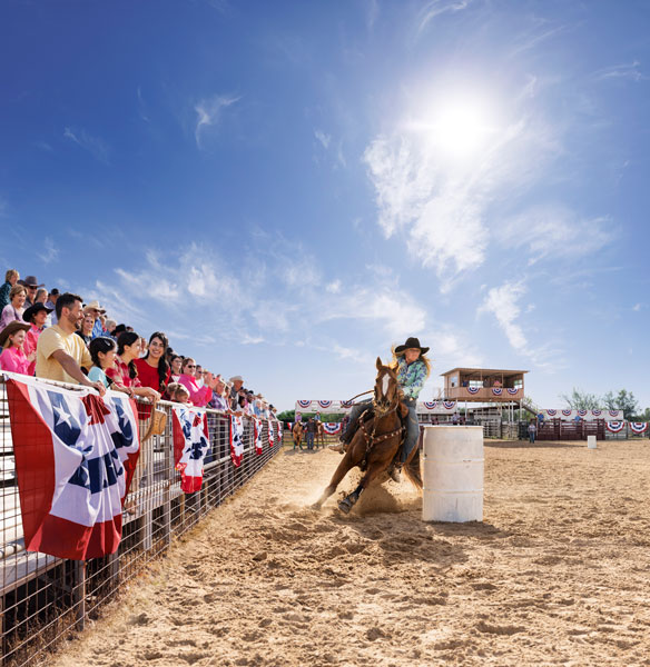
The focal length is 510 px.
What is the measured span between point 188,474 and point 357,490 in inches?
97.4

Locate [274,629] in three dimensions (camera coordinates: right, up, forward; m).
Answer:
(-0.33, -1.94, 3.36)

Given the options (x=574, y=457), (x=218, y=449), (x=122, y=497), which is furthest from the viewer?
(x=574, y=457)

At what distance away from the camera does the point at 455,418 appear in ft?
145

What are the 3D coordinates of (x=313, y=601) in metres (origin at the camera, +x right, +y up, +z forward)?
(-0.09, -2.01, 3.85)

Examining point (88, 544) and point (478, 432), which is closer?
point (88, 544)

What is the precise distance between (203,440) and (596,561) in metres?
4.64

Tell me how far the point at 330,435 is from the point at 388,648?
35198 mm

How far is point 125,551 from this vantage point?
4.34m

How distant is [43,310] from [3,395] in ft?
9.99

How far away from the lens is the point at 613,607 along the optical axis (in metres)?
3.69

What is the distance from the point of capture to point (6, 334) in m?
4.79

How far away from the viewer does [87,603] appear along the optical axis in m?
3.92

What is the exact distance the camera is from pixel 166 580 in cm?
439

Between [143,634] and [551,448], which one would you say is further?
[551,448]

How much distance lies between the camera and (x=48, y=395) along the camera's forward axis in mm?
2932

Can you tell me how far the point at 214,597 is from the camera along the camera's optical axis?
13.0ft

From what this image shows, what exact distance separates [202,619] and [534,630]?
2.20 metres

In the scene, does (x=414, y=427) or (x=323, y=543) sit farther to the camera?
(x=414, y=427)

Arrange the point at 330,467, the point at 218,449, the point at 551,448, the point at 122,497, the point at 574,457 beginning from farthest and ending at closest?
the point at 551,448 → the point at 574,457 → the point at 330,467 → the point at 218,449 → the point at 122,497

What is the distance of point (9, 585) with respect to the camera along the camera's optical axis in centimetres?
282

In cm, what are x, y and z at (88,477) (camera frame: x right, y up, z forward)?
(-150, -91, 325)

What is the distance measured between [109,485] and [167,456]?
2.16 metres
